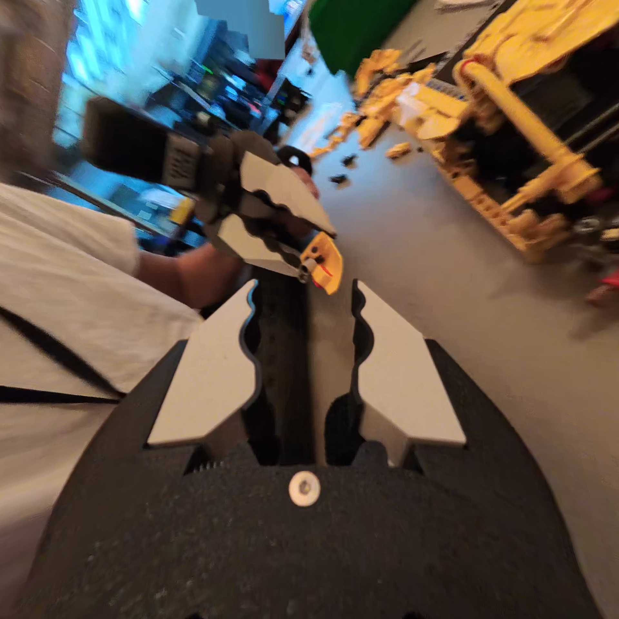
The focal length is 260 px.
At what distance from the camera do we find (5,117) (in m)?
3.645

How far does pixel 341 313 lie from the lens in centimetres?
21.6

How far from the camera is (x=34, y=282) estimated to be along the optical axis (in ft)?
0.907

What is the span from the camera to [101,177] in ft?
15.843

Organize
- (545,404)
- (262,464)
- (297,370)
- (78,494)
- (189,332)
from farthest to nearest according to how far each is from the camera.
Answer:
1. (189,332)
2. (297,370)
3. (262,464)
4. (545,404)
5. (78,494)

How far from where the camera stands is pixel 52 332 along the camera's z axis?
266mm

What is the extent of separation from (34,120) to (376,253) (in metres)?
6.098

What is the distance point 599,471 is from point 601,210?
9.7cm

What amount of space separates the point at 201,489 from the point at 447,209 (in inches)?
7.97

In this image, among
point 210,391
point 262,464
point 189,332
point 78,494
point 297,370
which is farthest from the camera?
point 189,332

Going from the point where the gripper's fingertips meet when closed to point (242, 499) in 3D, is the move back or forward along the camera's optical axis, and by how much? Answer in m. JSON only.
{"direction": "back", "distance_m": 0.104}

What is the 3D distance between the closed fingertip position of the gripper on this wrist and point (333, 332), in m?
0.074

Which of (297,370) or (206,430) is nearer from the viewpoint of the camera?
(206,430)

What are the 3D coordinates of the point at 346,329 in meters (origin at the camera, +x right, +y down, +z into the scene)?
(0.029, 0.016, 0.204)

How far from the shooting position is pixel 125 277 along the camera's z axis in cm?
34.2

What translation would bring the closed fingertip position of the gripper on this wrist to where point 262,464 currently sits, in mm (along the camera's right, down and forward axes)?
(-31, 121, 26)

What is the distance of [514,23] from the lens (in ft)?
0.348

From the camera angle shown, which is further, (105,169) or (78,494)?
(105,169)

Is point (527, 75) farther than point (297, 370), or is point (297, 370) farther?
point (297, 370)

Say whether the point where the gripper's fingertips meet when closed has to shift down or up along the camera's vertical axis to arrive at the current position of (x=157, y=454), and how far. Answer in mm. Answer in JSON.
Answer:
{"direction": "down", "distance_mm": 48}

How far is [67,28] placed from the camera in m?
3.435

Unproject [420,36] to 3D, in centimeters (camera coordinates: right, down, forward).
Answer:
(13.9, -34.0, 32.4)

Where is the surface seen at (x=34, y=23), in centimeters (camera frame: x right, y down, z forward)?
(-344.1, -358.6, 325.5)

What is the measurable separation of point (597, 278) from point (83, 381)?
39.4 centimetres

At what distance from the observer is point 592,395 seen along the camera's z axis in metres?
0.093

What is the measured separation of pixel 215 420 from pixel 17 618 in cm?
3.8

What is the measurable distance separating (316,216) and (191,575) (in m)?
0.160
